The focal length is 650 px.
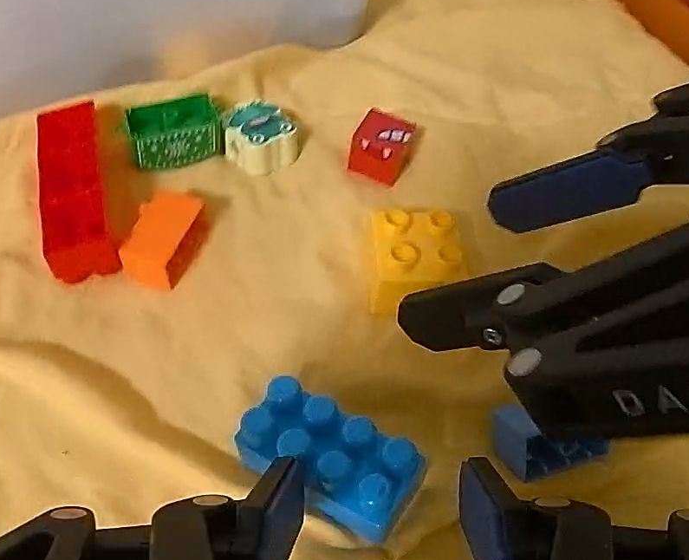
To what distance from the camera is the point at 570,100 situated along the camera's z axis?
292mm

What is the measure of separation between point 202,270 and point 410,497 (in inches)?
4.23

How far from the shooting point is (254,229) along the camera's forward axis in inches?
9.08

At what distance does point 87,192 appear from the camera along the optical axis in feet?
0.671

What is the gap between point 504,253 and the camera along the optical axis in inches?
9.03

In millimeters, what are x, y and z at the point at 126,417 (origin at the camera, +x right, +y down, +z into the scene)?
(-64, 39, 178)

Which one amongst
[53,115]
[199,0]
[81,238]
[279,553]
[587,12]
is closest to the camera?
[279,553]

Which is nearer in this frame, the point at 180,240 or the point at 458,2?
the point at 180,240

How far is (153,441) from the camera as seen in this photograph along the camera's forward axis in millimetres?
173

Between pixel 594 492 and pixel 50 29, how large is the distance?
0.259 metres

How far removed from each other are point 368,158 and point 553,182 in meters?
0.083

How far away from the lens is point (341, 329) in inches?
8.08

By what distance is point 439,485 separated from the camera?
17.0 centimetres

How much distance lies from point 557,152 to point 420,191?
2.77 inches

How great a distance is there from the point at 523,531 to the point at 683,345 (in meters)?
0.039

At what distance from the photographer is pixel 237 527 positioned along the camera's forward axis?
0.100 meters

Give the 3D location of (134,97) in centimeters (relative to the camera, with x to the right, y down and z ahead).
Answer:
(-8.5, -7.5, 24.6)

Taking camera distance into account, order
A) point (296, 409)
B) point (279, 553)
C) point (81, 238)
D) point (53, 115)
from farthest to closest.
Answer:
point (53, 115) > point (81, 238) > point (296, 409) > point (279, 553)

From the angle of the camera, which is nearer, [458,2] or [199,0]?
[199,0]

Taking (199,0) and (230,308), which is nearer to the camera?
(230,308)

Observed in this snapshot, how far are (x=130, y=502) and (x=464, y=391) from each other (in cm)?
10.3

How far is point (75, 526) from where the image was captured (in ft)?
0.286

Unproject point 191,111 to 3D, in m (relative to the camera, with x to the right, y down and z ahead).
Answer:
(-0.061, -0.067, 0.246)
